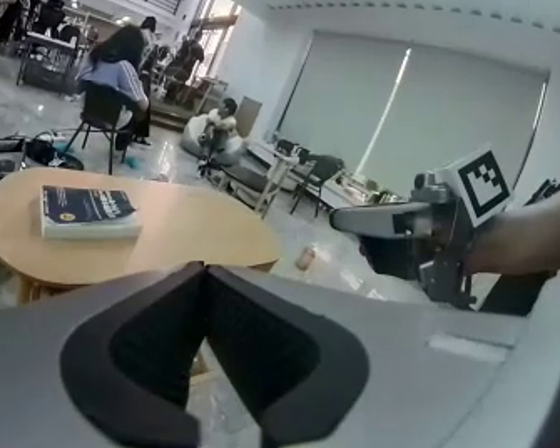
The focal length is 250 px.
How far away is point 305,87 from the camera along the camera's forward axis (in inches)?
156.06

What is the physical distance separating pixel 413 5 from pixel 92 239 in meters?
4.000

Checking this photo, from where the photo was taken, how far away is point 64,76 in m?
2.323

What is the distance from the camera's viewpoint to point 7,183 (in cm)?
43.9

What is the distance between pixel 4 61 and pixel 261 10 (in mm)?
4733

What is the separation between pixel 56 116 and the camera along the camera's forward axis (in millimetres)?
1799

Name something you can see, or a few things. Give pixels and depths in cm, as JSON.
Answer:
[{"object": "table", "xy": [169, 234], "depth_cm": 72.5}]

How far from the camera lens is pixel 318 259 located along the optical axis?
2.272 metres

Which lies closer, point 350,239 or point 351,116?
point 350,239

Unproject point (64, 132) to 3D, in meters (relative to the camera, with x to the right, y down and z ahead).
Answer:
(-1.919, -0.718, 1.624)

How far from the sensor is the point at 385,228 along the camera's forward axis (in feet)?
0.913

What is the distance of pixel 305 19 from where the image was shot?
11.640ft

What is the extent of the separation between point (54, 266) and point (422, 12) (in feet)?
13.662

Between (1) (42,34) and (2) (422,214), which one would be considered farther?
(1) (42,34)

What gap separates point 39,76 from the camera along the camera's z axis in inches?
80.93

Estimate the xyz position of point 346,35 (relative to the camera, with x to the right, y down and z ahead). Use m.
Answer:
(1.262, -2.843, 3.390)

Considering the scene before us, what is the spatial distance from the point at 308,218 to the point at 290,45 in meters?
3.112

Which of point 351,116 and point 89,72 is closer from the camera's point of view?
point 89,72
